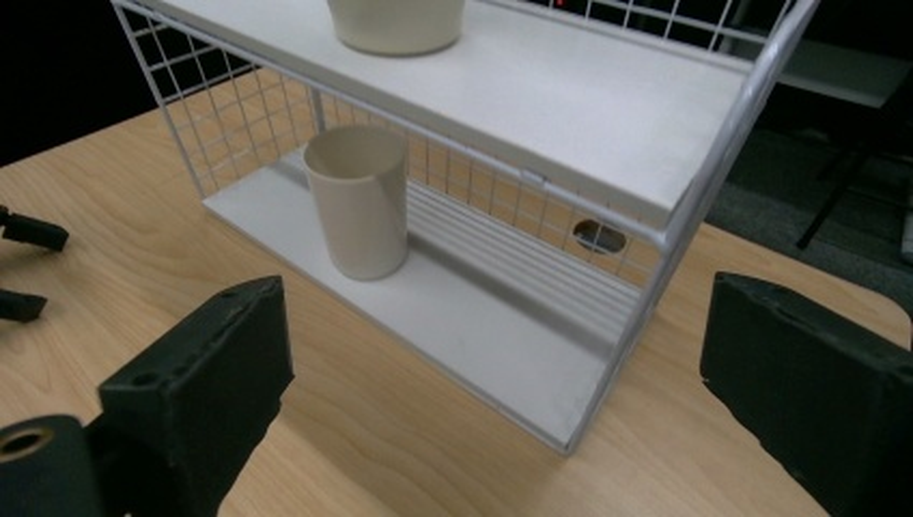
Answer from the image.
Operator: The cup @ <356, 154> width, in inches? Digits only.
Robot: 2.4
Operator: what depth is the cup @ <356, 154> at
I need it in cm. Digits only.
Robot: 35.9
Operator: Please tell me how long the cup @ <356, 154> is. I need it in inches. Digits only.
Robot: 4.6
